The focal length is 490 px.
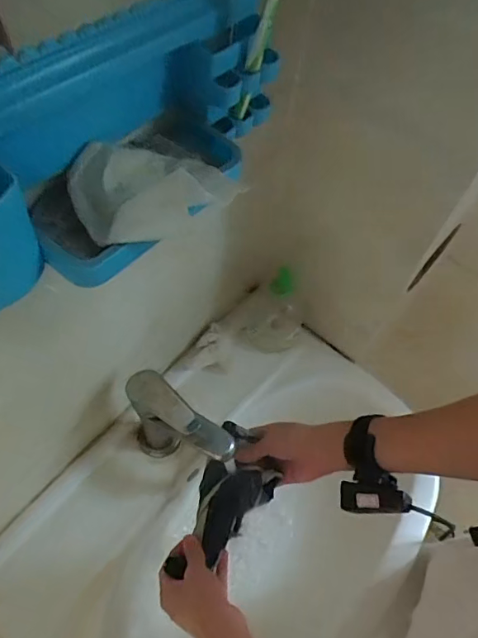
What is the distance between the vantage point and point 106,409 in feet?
2.222

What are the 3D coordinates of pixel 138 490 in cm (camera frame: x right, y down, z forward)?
(-13.2, 22.5, 64.8)

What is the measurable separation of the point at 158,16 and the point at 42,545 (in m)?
0.569

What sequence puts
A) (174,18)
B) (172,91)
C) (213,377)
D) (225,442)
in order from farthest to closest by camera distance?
1. (213,377)
2. (225,442)
3. (172,91)
4. (174,18)

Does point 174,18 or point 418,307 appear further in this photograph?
point 418,307

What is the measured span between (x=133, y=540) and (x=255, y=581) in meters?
0.225

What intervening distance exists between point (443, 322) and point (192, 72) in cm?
72.1

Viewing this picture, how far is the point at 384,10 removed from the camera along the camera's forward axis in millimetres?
390

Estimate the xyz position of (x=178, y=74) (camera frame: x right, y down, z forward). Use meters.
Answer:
(-0.041, -0.167, 0.340)

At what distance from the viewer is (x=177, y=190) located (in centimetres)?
29.8

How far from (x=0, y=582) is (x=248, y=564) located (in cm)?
35.6

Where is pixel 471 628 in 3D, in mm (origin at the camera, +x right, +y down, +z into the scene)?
(181, 241, 382)

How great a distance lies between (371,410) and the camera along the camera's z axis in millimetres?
771

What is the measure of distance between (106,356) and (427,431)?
0.420 meters

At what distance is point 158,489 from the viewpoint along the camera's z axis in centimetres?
65.5

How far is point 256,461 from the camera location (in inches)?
24.45

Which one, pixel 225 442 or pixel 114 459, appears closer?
pixel 225 442

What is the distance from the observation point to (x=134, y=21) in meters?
0.301

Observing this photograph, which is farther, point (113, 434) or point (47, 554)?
point (113, 434)

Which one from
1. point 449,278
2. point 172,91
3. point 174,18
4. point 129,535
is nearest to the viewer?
point 174,18

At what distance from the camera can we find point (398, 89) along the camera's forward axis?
1.650ft

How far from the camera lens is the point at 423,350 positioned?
37.67 inches

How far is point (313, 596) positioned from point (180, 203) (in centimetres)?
57.8
